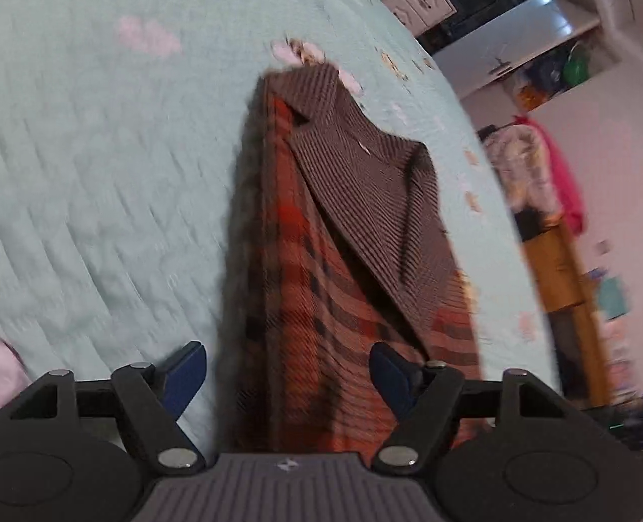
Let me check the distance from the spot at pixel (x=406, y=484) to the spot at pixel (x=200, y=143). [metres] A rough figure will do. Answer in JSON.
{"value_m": 0.21}
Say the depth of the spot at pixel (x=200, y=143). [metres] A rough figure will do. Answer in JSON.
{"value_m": 0.21}
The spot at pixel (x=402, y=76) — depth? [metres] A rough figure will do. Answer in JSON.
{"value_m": 0.78}
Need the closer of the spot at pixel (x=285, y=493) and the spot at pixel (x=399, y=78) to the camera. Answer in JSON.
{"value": "spot at pixel (x=285, y=493)"}
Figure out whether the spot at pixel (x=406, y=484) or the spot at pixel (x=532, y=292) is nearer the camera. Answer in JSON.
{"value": "spot at pixel (x=406, y=484)"}
